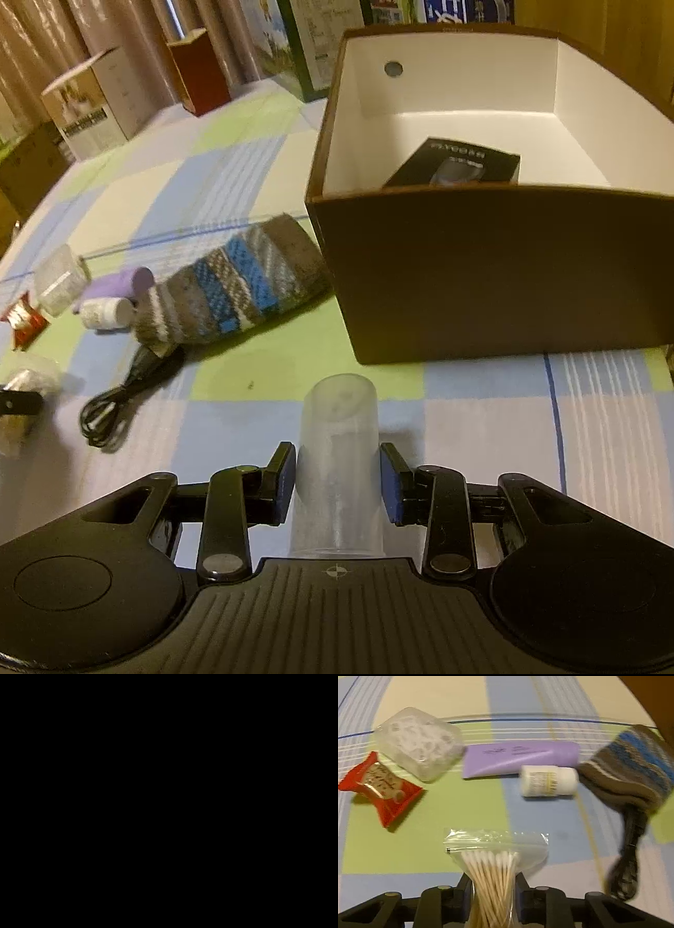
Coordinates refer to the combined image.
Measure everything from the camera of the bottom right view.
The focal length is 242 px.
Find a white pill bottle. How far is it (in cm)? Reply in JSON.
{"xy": [548, 780], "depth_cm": 19.5}
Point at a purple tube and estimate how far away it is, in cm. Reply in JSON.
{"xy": [520, 757], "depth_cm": 21.2}
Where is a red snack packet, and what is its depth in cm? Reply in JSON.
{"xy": [379, 786], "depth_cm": 18.3}
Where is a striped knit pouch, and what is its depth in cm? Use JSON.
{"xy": [634, 769], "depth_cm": 21.4}
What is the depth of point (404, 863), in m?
0.180
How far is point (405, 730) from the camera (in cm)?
21.6
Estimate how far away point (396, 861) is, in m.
0.180
